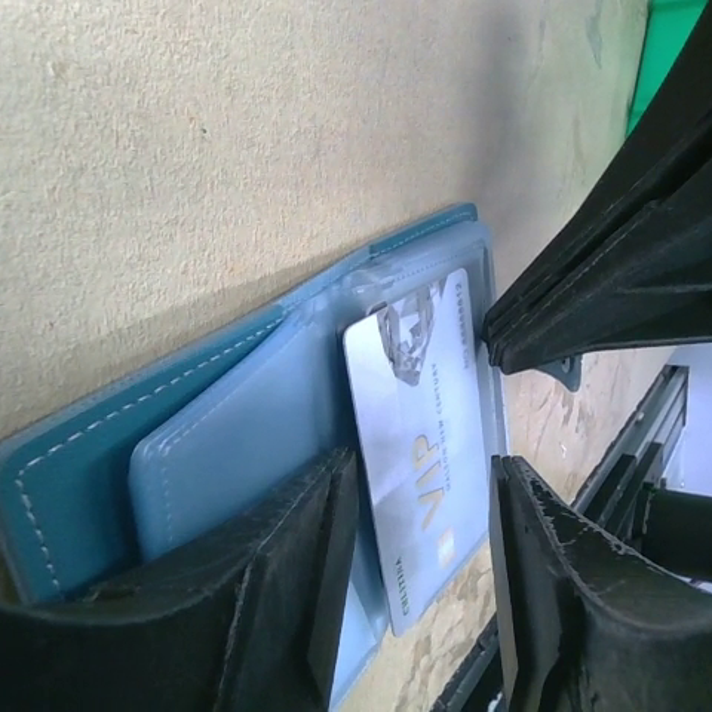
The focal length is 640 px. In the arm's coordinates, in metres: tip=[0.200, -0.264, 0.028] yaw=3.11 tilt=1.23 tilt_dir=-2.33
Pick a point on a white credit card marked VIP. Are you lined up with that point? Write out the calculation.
White credit card marked VIP: pixel (411, 341)
Going straight down, the gripper lands at: (386, 460)
Error right in the image ≈ 0.006 m
Error up in the image ≈ 0.028 m
Image right, in the arm's axes = (cos(yaw), sin(yaw)) = (cos(3.11), sin(3.11)) = (-1.000, 0.032)
Image up, in the arm's axes = (-sin(yaw), cos(yaw)) = (-0.032, -1.000)
Move = error right * image right + error up * image up = 0.006 * (-1.000, 0.032) + 0.028 * (-0.032, -1.000) = (-0.007, -0.028) m
New position = tip + move = (0.200, -0.264) + (-0.007, -0.028) = (0.193, -0.292) m
Length of the move = sqrt((-0.007)^2 + (-0.028)^2) = 0.029 m
Lined up (within 0.02 m)? 0.029 >= 0.02, so no
